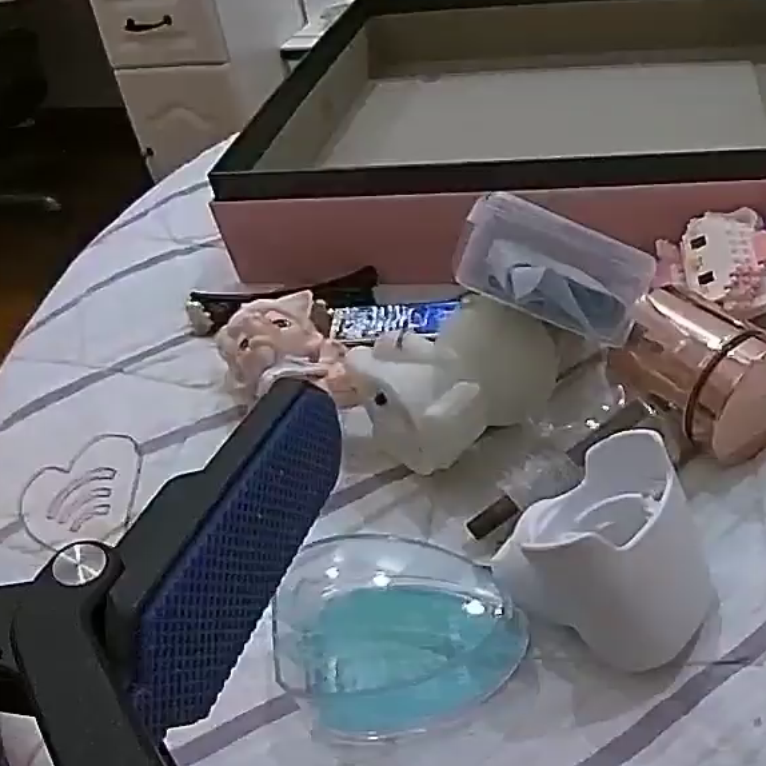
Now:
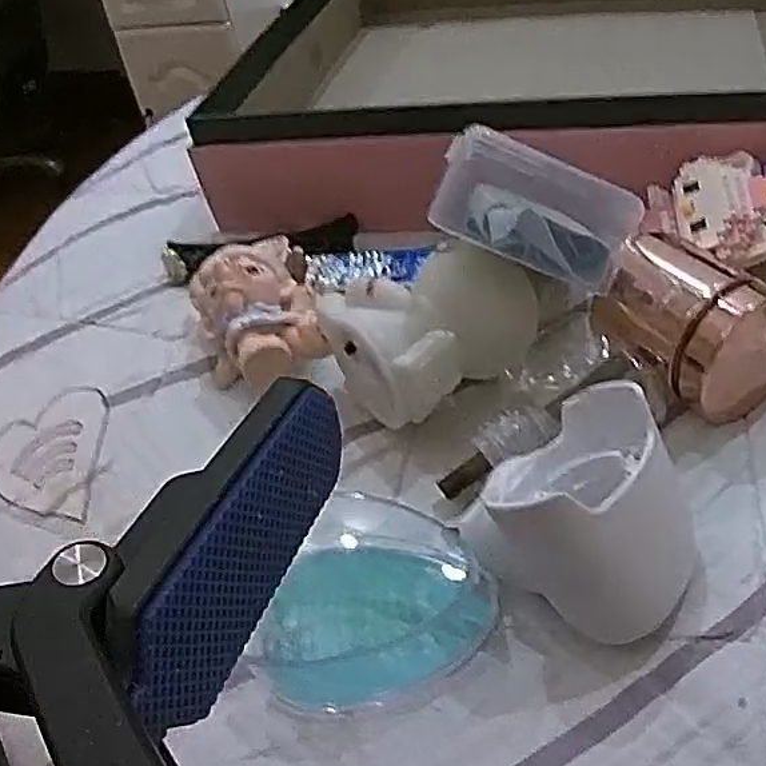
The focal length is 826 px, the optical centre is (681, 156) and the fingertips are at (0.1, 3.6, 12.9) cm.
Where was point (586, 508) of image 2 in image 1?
[613, 546]
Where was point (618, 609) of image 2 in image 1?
[641, 639]
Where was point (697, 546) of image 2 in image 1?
[712, 580]
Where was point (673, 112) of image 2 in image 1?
[678, 170]
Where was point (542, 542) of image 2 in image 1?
[571, 578]
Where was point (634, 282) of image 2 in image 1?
[646, 333]
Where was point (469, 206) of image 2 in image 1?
[489, 263]
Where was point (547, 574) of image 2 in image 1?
[575, 608]
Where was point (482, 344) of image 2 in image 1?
[505, 394]
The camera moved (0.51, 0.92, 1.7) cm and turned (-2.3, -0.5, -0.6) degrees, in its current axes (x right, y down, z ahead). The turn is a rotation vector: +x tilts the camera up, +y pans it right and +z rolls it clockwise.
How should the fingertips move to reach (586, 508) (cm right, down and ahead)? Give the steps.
In image 1: (613, 546)
Lens distortion: significant, but it mostly cancels in the depth
Corrected for the turn = (613, 546) rotated by (2.3, 0.5, 0.6) degrees = (618, 505)
Shift in x = 618 - 586 = 32 px
Pixels from centre = 618 - 681 = -63 px
Depth = (focal length * move right - pixels from centre * move ahead) / shift = (826 * 0.51 - (-63) * 1.7) / 32 = (421.26 - (-107.1)) / 32 = 528.36 / 32 = 16.5 cm
Right of the camera ≈ -2.0 cm
Down from the camera ≈ 7.6 cm
Offset = (right, down, depth) - fingertips = (-2.0, 7.6, 16.5) - (0.1, 3.6, 12.9) = (-2.1, 4.0, 3.6) cm
Between the fingers? no
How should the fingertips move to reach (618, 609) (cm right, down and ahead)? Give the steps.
In image 1: (641, 639)
Lens distortion: significant, but it mostly cancels in the depth
Corrected for the turn = (641, 639) rotated by (2.3, 0.5, 0.6) degrees = (644, 595)
Shift in x = 644 - 618 = 26 px
Pixels from centre = 644 - 681 = -37 px
Depth = (focal length * move right - pixels from centre * move ahead) / shift = (826 * 0.51 - (-37) * 1.7) / 26 = (421.26 - (-62.9)) / 26 = 484.16 / 26 = 18.6 cm
Right of the camera ≈ -1.6 cm
Down from the camera ≈ 11.5 cm
Offset = (right, down, depth) - fingertips = (-1.6, 11.5, 18.6) - (0.1, 3.6, 12.9) = (-1.7, 7.9, 5.7) cm
Between the fingers? no
